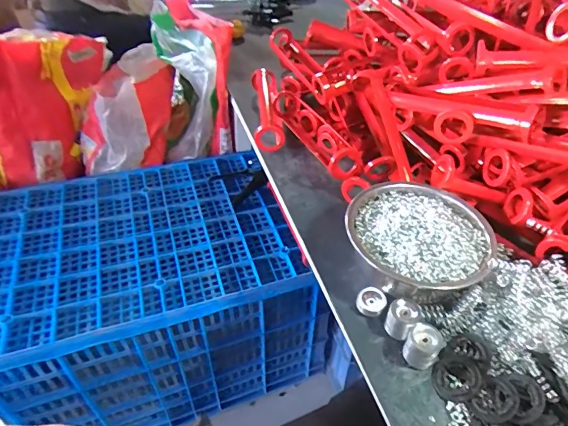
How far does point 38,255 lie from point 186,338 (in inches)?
13.10

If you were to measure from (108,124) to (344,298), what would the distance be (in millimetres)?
738

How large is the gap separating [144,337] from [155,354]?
0.056 metres

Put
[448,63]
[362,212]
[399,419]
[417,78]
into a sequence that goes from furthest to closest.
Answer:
[417,78]
[448,63]
[362,212]
[399,419]

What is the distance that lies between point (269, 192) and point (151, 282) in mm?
328

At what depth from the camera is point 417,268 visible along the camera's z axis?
0.455m

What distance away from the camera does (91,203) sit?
96.5 centimetres

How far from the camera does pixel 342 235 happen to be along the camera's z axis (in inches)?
23.01

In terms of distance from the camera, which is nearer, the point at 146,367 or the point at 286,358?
the point at 146,367

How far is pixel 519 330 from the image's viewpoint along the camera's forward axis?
0.413 m

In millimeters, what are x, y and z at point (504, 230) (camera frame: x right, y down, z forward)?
(348, 28, 611)

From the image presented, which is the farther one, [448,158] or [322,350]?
[322,350]

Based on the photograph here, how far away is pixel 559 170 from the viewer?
0.510 metres

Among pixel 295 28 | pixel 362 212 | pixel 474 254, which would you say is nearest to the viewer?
pixel 474 254

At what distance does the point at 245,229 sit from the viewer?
891mm

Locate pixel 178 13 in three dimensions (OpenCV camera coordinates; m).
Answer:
(-0.305, -0.584, 1.215)

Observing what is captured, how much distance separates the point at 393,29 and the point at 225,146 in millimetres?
514

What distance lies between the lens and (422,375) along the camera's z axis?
43.7 cm

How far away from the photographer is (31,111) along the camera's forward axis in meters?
1.030

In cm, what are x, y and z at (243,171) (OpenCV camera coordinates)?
(-9.7, -10.3, 101.4)

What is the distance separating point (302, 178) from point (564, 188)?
1.312 ft

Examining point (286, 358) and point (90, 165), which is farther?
point (90, 165)

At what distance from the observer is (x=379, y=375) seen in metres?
0.431
